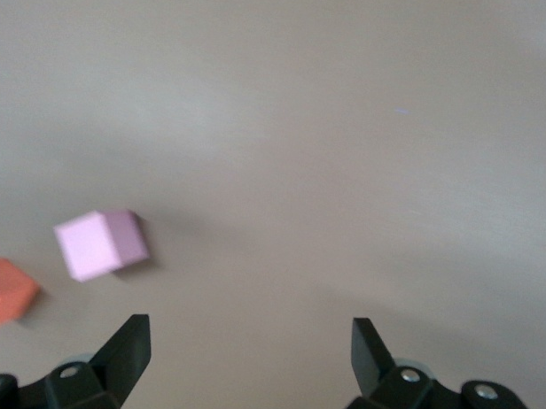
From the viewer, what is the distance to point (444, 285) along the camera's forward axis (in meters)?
0.388

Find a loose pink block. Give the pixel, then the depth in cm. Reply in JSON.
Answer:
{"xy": [102, 244], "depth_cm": 37.8}

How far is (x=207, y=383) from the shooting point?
43.4 cm

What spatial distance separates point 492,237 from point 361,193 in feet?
0.497

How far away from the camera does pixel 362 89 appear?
38.8 centimetres

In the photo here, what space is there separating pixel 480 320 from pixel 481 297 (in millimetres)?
28

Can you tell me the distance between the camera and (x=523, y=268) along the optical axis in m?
0.375

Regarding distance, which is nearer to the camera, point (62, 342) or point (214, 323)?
point (214, 323)

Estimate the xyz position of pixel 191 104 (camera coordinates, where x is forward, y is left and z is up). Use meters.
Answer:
(0.417, 0.098, 0.122)

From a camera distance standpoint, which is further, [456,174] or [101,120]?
[101,120]

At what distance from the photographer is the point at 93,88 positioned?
1.420ft

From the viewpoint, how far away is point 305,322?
413mm

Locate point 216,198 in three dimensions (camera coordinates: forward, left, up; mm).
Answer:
(419, 69, 7)

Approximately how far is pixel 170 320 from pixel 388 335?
0.881 ft

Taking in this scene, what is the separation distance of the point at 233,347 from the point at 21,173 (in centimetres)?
36.2

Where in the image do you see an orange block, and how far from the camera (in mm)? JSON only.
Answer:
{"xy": [6, 292], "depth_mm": 417}

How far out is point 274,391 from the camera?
42.3 cm

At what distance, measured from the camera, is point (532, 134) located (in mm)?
366
